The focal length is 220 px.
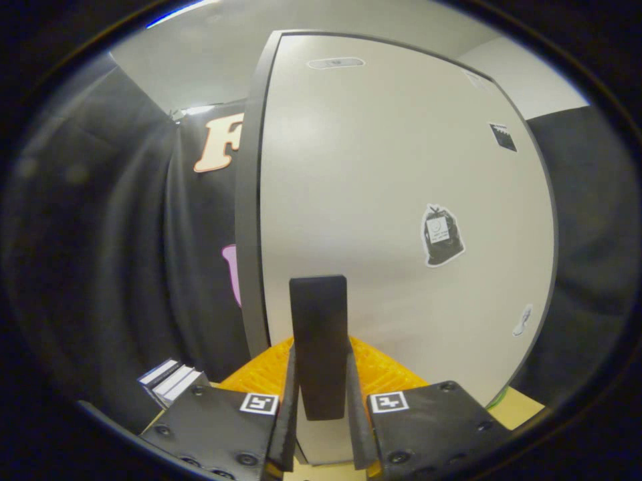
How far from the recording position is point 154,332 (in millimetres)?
509

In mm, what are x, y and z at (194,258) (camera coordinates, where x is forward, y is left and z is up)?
(588, 386, -60)

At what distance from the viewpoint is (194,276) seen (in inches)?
23.09

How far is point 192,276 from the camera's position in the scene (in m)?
0.587

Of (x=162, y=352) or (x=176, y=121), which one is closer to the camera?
(x=162, y=352)

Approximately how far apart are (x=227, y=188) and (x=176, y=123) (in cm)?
49.3

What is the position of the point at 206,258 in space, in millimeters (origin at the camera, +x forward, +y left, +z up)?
(588, 341, -57)

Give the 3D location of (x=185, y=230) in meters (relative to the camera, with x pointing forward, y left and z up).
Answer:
(0.588, 0.419, 0.041)

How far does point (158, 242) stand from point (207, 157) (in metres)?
0.357

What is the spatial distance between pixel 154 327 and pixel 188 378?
321mm

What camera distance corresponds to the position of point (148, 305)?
51.7 centimetres

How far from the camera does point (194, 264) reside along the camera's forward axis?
587 mm

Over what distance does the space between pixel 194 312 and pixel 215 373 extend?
0.288m

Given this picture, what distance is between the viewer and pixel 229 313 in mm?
584

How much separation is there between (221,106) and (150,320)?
931 millimetres

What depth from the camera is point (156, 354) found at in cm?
47.5

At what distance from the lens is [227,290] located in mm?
585

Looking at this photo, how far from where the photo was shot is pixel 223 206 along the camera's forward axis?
58.8 cm

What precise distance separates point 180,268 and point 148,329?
0.277 meters
